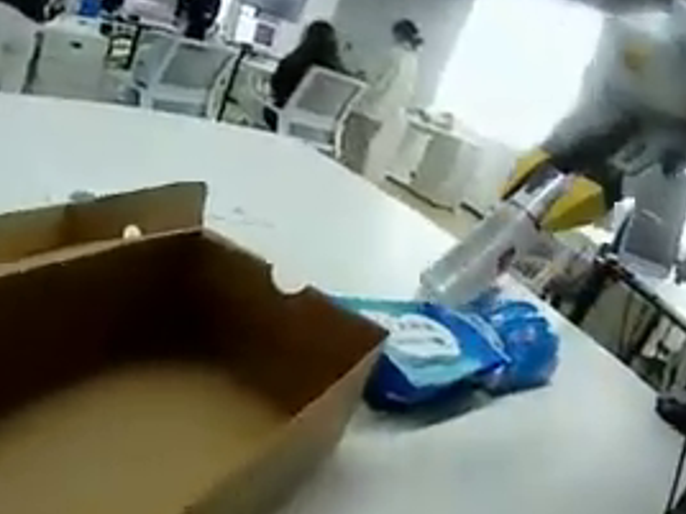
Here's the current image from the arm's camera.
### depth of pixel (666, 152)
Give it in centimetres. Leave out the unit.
31.7

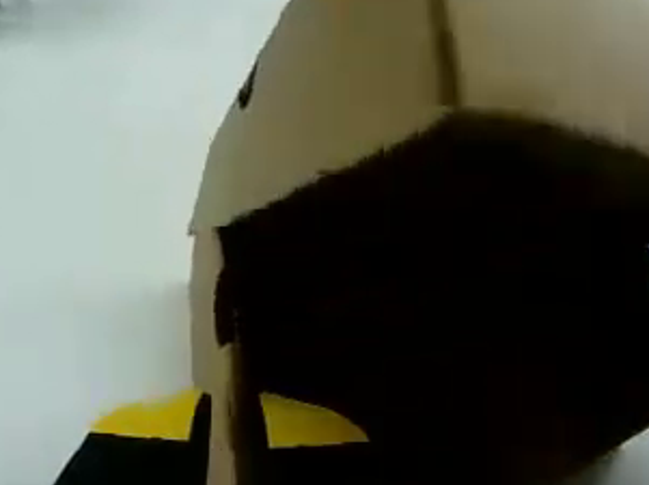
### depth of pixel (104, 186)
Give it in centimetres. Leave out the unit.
26.5

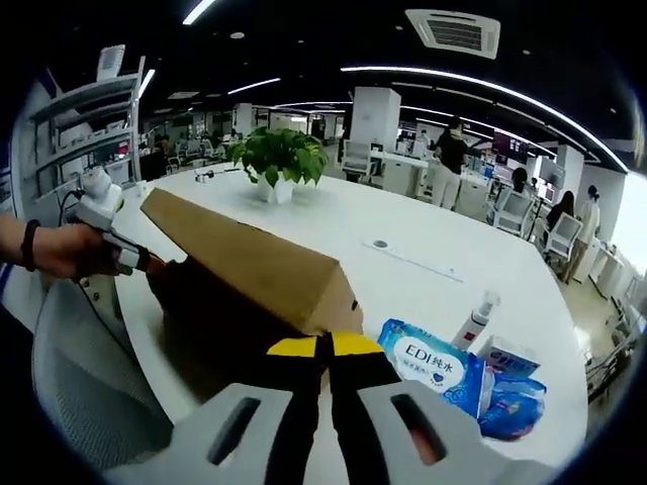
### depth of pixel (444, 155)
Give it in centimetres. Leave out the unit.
212.2

